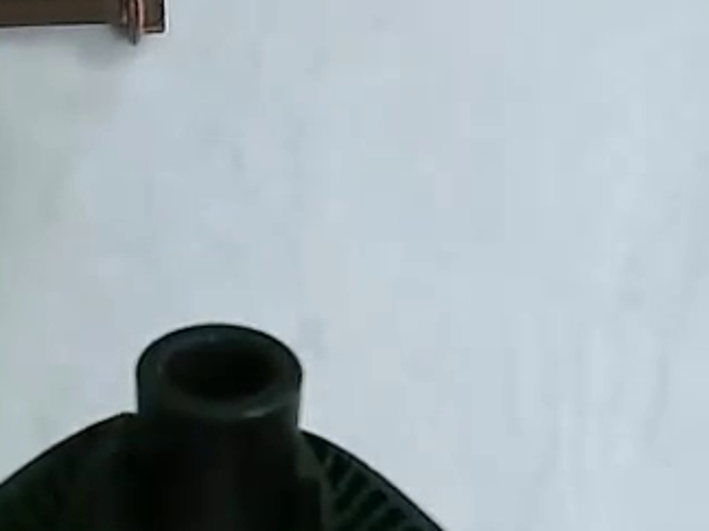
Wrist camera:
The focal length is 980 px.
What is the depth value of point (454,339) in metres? 0.265 m
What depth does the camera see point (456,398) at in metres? 0.262 m
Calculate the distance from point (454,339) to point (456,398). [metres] 0.016 m
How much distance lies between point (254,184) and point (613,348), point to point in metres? 0.106 m
